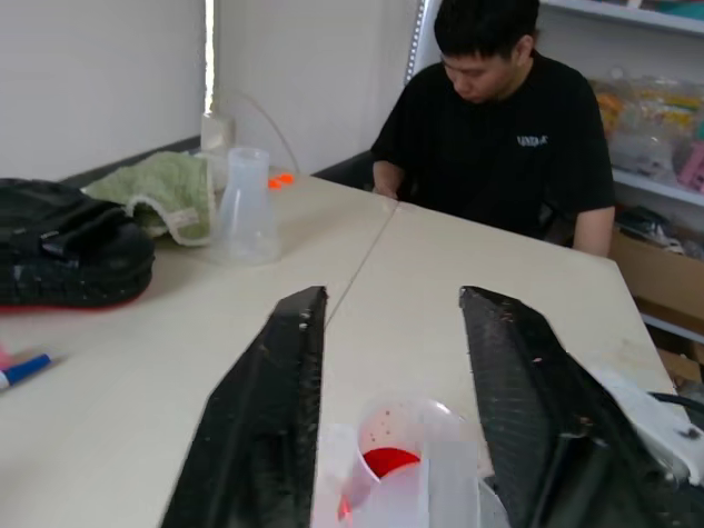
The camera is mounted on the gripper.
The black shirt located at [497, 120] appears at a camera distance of 97.2cm.
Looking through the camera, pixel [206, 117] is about 74.0cm away.
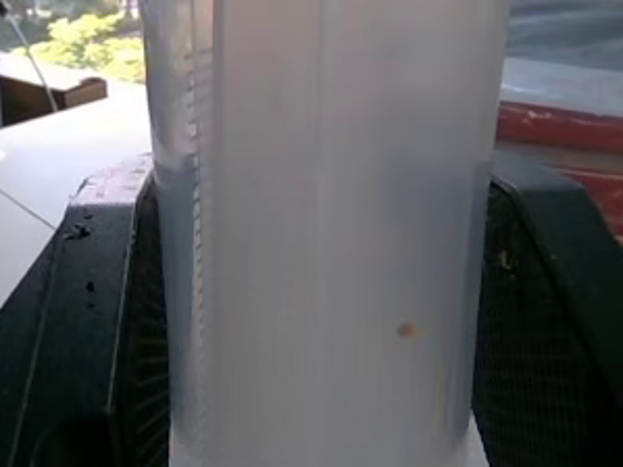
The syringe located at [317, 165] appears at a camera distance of 7.4cm.
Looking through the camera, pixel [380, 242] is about 7.7cm away.
